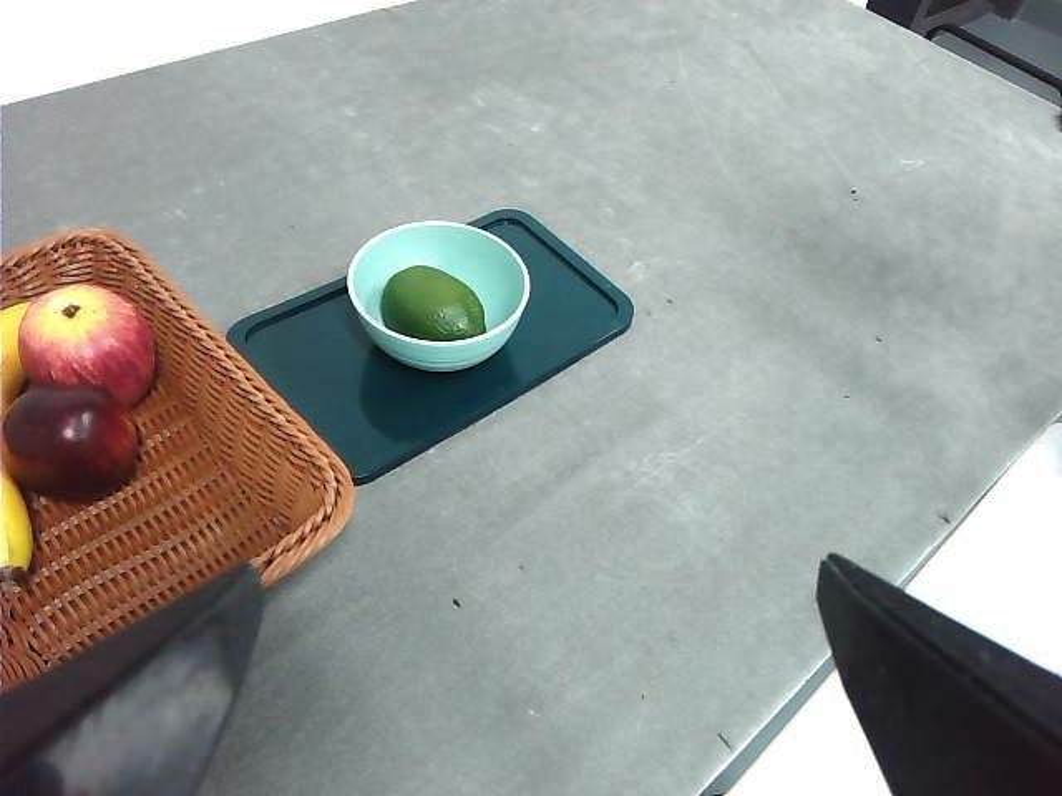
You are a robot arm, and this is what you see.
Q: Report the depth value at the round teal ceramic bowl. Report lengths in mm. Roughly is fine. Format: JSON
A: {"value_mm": 482}
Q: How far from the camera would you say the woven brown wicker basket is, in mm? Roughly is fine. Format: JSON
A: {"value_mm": 439}
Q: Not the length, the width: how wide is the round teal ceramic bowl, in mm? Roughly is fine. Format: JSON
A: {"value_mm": 118}
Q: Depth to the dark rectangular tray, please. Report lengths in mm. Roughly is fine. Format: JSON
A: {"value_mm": 568}
